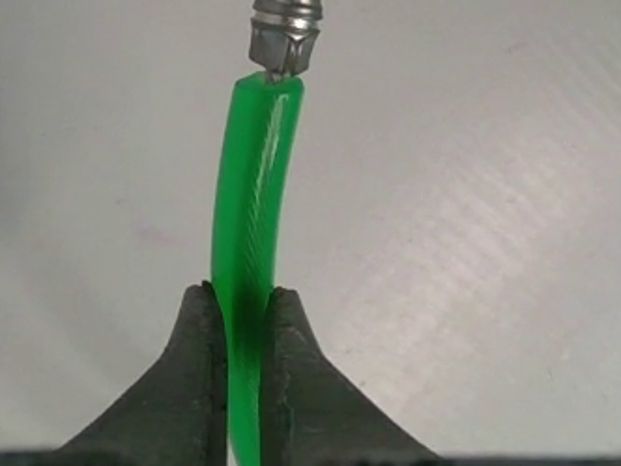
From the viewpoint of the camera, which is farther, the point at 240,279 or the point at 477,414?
the point at 477,414

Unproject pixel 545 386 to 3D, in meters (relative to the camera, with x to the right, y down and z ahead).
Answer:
(0.072, 0.047, 0.254)

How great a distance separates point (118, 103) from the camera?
0.663 feet

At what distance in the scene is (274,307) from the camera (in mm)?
132

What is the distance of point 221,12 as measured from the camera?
207 mm

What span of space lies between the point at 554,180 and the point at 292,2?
0.144 metres

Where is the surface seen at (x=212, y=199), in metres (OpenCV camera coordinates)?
(-0.027, -0.009, 0.213)

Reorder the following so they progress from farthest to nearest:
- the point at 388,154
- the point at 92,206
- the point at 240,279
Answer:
the point at 388,154 → the point at 92,206 → the point at 240,279

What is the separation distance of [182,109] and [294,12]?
90 millimetres

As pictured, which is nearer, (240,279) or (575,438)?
(240,279)

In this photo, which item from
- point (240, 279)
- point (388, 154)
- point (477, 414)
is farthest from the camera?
point (477, 414)

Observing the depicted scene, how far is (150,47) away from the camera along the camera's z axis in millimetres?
202

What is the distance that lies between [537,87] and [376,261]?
70 mm

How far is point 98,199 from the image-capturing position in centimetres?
20.4

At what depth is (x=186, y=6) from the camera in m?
0.204

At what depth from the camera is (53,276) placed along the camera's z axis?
203 millimetres

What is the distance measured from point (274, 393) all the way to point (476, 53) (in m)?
0.160

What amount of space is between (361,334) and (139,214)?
0.072 meters

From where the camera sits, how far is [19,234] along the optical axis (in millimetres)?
199

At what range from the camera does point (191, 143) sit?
0.687ft

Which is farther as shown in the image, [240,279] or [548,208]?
[548,208]

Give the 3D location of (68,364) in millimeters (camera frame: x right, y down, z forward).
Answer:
(-64, 34, 208)

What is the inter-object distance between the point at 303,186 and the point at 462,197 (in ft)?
0.158
